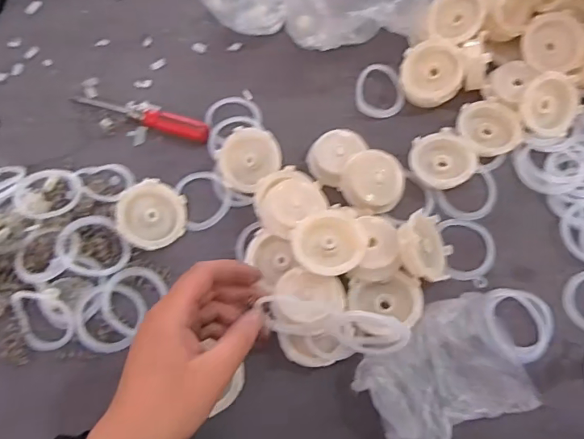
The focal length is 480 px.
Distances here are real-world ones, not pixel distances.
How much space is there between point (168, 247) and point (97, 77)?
0.210 metres

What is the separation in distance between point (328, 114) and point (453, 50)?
12.5cm

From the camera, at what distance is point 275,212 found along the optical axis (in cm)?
37.9

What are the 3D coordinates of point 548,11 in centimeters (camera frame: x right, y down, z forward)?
(23.4, -19.0, 43.7)

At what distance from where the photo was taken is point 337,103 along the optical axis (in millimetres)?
457

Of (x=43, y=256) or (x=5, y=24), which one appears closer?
(x=43, y=256)

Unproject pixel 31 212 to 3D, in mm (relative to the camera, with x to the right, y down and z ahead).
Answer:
(-216, -6, 397)

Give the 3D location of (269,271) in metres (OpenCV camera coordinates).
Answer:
(-0.018, 0.041, 0.378)

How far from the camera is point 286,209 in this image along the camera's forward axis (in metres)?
0.378

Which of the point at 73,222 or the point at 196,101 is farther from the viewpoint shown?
the point at 196,101

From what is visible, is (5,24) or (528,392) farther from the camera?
(5,24)

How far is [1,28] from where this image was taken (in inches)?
20.22

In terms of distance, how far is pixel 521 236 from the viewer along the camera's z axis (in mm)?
402

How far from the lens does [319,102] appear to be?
1.512ft

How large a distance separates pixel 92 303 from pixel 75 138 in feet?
0.549

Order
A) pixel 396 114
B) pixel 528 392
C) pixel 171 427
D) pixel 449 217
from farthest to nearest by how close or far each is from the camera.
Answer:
pixel 396 114 → pixel 449 217 → pixel 528 392 → pixel 171 427

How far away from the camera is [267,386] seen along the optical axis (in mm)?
357

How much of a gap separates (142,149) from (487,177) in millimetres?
314

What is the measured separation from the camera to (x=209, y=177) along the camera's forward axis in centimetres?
42.6

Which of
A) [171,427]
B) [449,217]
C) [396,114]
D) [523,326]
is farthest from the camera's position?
[396,114]

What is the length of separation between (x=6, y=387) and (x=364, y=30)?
1.418 ft

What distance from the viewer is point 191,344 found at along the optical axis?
0.896 ft

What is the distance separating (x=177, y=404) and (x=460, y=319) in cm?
21.5
